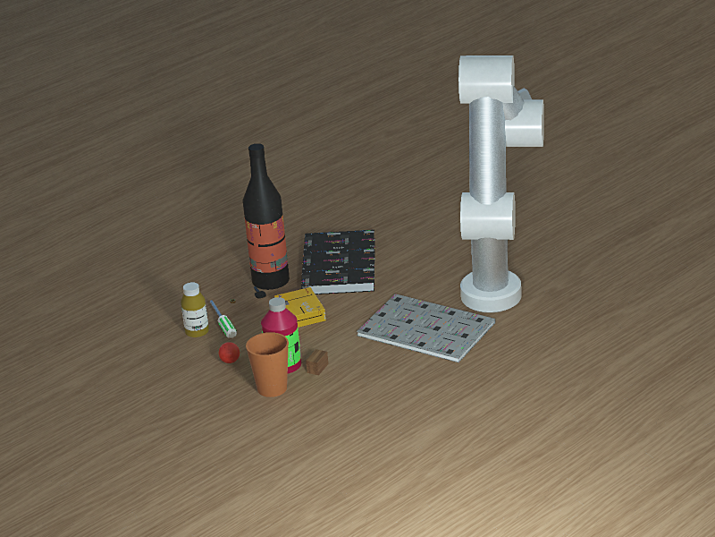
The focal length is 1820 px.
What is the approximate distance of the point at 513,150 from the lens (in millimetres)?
4093

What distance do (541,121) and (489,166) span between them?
5.08 inches

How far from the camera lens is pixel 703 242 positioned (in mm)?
3691

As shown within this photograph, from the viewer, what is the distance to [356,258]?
369.2 cm

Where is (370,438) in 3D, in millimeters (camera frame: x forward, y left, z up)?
(3193, -23, -298)

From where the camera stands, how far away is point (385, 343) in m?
3.451

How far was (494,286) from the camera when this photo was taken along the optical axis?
3.513 m

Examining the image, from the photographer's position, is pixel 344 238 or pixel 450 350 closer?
pixel 450 350

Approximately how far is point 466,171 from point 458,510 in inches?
46.93

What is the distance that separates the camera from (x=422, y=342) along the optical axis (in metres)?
3.428

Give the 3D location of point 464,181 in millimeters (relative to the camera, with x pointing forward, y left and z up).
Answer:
(3985, -234, 191)

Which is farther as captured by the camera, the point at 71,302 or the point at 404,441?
the point at 71,302

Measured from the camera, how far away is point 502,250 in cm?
348.1

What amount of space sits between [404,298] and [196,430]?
544 millimetres

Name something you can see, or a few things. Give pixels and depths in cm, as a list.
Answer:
- book (426, 328): 347.0 cm
- block (316, 362): 336.3 cm

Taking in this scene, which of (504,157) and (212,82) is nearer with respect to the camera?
(504,157)

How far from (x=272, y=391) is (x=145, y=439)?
0.816ft

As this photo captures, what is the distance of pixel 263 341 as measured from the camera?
333.3 cm
